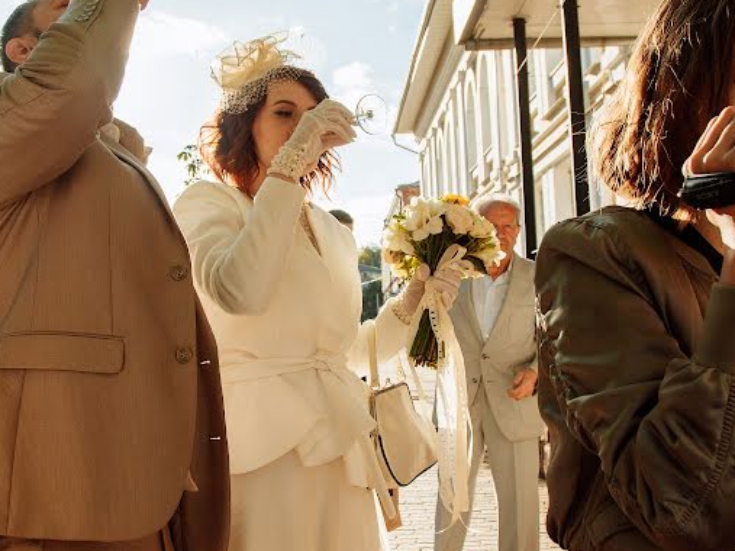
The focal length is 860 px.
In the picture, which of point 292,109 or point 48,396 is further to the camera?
point 292,109

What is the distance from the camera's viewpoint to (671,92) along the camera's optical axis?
1260mm

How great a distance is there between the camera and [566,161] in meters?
16.6

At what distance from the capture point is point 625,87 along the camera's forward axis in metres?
1.39

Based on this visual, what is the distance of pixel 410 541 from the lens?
22.5 feet

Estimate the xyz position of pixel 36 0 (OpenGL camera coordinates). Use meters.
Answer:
(-0.78, 0.65, -2.13)

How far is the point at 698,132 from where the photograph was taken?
125 cm

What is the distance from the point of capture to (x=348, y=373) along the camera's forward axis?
269 centimetres

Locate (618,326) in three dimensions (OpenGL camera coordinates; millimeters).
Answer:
(327, -67, -1113)

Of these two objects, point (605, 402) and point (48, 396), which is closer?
point (605, 402)

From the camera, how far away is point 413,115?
125 feet

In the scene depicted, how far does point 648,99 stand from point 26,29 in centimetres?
151

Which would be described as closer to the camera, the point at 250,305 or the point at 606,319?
the point at 606,319

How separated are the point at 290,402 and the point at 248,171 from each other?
2.64 feet

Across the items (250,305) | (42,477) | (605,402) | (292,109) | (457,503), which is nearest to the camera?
(605,402)

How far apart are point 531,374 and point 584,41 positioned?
706 cm

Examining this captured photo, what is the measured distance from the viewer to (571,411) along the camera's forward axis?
1135mm

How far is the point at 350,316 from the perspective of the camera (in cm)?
273

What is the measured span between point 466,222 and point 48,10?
2148 millimetres

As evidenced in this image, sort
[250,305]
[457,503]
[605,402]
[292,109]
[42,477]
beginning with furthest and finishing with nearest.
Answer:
[457,503] > [292,109] > [250,305] > [42,477] > [605,402]

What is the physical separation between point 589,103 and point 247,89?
1245 cm

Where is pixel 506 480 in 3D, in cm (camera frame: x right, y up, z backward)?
(82, -121, -503)

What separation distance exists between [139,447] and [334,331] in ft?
3.17
